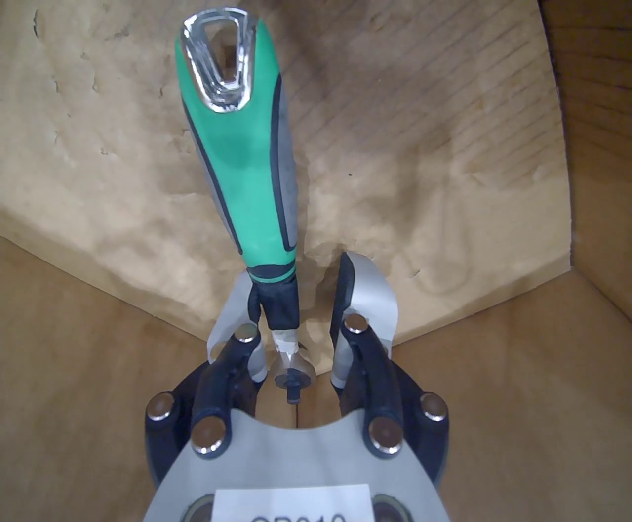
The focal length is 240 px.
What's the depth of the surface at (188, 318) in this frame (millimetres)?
158 millimetres.
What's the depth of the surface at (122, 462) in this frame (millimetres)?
108 millimetres.
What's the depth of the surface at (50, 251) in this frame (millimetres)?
116 millimetres.
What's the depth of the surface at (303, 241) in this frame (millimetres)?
116 millimetres.
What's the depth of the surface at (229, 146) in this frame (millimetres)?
63 millimetres.
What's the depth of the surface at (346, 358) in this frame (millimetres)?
83 millimetres.
